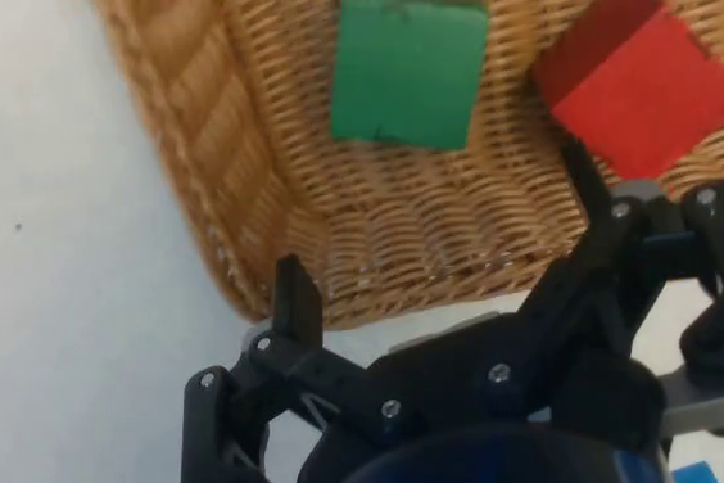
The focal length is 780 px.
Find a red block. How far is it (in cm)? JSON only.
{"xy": [627, 80], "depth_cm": 26.9}
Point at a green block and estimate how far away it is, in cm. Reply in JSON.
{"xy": [411, 54], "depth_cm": 26.7}
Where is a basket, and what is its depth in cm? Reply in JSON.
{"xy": [399, 230], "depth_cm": 34.6}
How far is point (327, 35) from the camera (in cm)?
31.7
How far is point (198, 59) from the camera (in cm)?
30.0
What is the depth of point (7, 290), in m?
0.41
